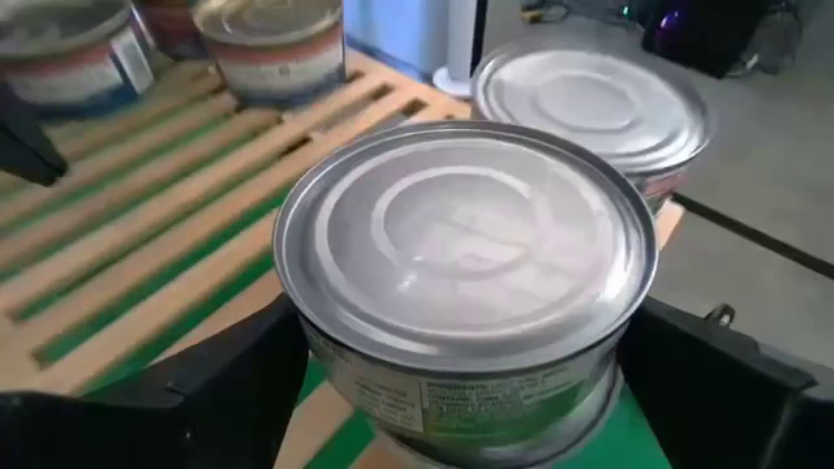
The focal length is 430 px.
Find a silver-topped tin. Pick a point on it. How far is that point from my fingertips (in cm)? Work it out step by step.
Where the fingertips would meet: pixel (463, 308), depth ≈ 10.9 cm
Silver-topped tin: pixel (464, 266), depth ≈ 8.6 cm
Forward = object depth - fingertip depth = 8.6 - 10.9 = -2.3 cm
Right of the fingertips ≈ -0.2 cm
Down from the fingertips ≈ -1.2 cm
Total distance = √(forward² + right² + down²) = √((-2.3)² + (-0.2)² + (-1.2)²) = 2.6 cm
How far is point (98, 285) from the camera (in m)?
0.186
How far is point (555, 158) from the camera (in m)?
0.107
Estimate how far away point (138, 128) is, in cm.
26.2
